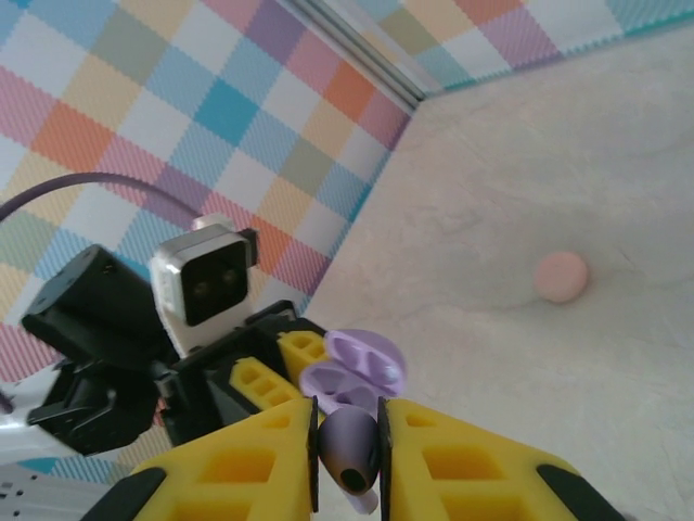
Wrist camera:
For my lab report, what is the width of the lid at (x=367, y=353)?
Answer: 2.1cm.
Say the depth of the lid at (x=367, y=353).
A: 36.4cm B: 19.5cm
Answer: B
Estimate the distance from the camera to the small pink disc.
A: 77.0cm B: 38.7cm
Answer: B
